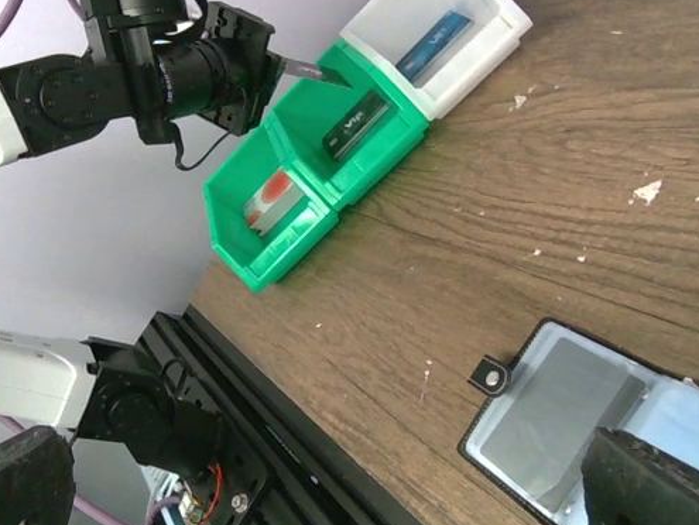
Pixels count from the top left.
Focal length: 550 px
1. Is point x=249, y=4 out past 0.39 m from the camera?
yes
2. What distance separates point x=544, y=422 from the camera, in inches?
It's 12.5 in away.
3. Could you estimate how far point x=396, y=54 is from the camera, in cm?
That's 64.5 cm.
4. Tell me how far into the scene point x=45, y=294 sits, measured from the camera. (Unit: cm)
Its depth is about 68.7 cm.
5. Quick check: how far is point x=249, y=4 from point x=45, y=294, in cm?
47.3 cm or so.
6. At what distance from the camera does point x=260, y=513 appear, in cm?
Somewhere near 44.9 cm.
